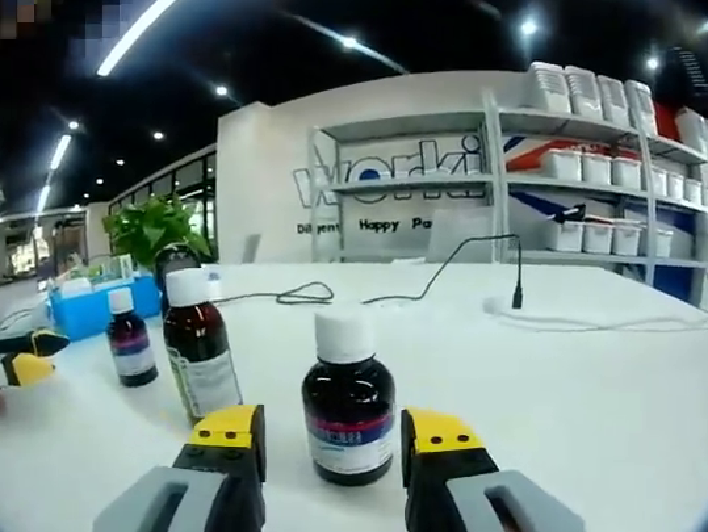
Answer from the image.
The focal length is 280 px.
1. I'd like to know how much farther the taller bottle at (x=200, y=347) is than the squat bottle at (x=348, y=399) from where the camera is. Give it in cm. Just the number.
4
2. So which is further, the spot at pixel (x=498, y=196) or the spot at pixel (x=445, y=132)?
spot at pixel (x=445, y=132)
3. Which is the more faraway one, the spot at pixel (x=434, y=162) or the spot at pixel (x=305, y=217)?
spot at pixel (x=305, y=217)
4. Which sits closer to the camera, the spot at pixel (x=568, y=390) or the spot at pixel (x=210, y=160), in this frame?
spot at pixel (x=568, y=390)
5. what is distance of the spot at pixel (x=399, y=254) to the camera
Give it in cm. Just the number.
255
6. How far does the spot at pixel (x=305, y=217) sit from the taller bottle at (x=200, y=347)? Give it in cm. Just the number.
290
